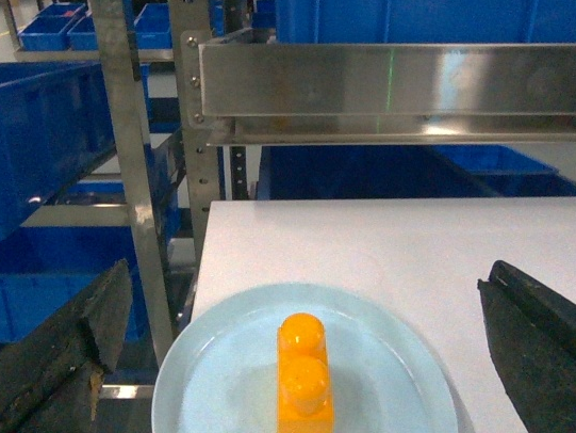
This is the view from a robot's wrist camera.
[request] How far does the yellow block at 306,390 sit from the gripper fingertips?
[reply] Roughly 15.1 centimeters.
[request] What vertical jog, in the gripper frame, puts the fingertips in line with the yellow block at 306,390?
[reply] Down: 13.5 centimeters.
